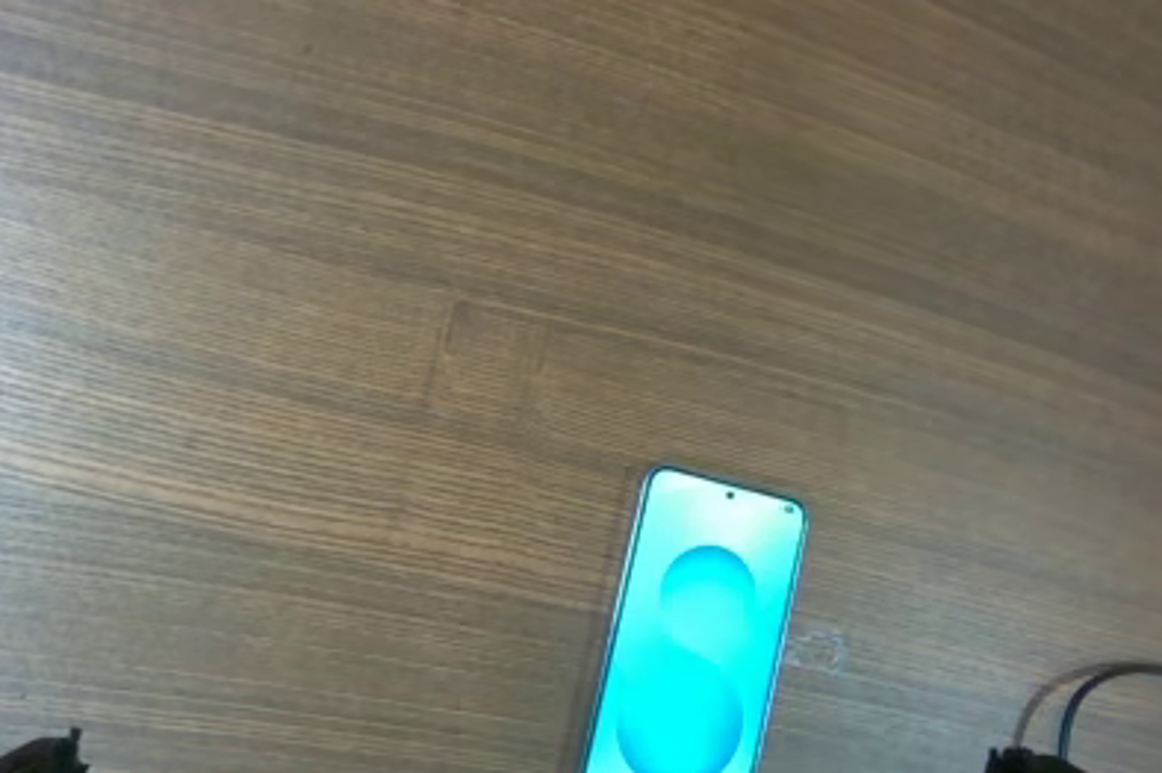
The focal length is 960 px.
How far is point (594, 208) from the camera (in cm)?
37.8
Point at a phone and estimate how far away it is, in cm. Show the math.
Pixel: (715, 547)
Edges: (605, 650), (773, 686)
Span in the image = sqrt((773 - 605)^2 + (686 - 650)^2) = 172 px
Real span: about 7.0 cm
Distance from the camera = focal length * real span / span in the image = 960 * 7.0 / 172 = 39.1 cm
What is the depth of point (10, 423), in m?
0.320
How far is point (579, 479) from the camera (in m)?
0.371
